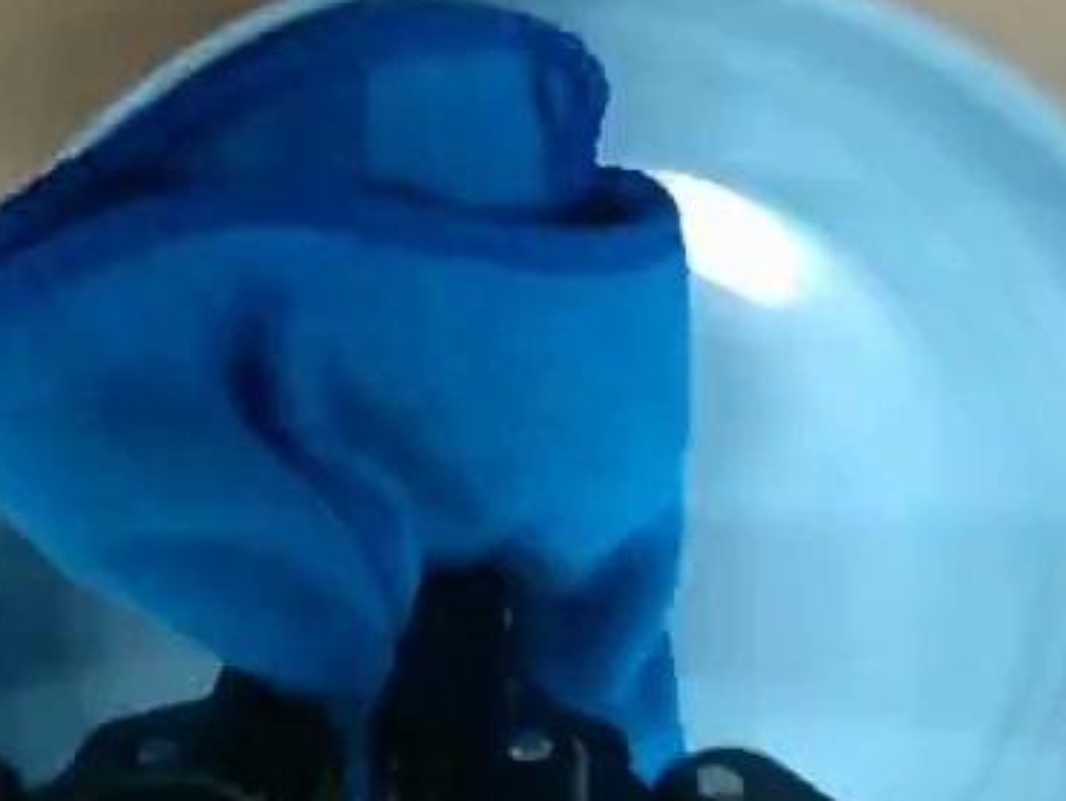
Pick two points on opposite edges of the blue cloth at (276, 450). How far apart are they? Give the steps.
True span ~ 8.2 cm
Edges: (271, 680), (288, 26)
Span in pixels = sqrt((288 - 271)**2 + (680 - 26)**2) = 654 px
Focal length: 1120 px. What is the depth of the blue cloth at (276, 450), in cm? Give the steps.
Distance = focal length * true span / span in pixels = 1120 * 8.2 / 654 = 14.0 cm
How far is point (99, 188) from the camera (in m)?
0.145
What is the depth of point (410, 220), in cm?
13.8
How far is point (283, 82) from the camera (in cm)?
14.6
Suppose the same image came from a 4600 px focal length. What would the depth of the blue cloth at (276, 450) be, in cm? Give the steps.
Distance = focal length * true span / span in pixels = 4600 * 8.2 / 654 = 57.7 cm
